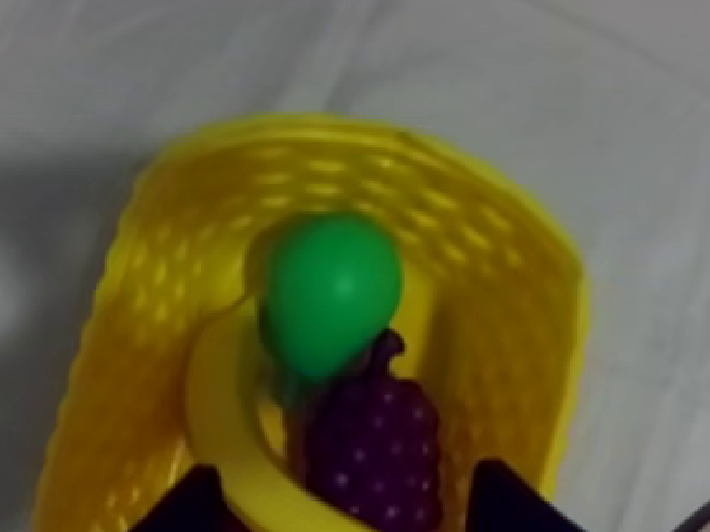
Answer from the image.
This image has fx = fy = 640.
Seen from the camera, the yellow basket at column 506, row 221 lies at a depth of 10.3 in.
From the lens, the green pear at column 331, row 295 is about 10.7 in away.
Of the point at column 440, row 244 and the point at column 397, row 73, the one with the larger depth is the point at column 397, row 73.
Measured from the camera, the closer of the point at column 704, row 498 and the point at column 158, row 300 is the point at column 158, row 300.
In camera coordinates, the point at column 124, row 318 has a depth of 9.3 in.
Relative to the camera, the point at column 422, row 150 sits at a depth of 10.1 in.
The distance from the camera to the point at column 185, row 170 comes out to 9.6 in.
